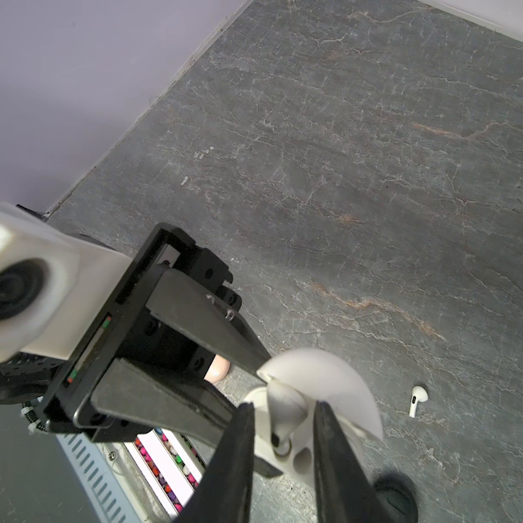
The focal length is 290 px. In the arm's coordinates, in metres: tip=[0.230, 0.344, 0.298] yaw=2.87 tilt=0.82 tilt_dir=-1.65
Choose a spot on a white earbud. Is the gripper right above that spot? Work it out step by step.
White earbud: pixel (285, 400)
Going straight down, the gripper lands at: (283, 420)
Offset right in the picture ≈ 0.002 m
Offset up in the picture ≈ 0.006 m
Picture right, in the arm's axes = (cos(yaw), sin(yaw)) = (cos(2.87), sin(2.87)) = (-0.963, 0.268)
Picture up, in the arm's axes = (-sin(yaw), cos(yaw)) = (-0.268, -0.963)
Move = offset right × picture right + offset up × picture up = 0.002 × (-0.963, 0.268) + 0.006 × (-0.268, -0.963) = (-0.004, -0.005) m
New position = tip + move = (0.230, 0.344) + (-0.004, -0.005) = (0.226, 0.339) m
Distance to move = √((-0.004)² + (-0.005)²) = 0.006 m
Lined up (within 0.02 m)? 0.006 < 0.02, so yes
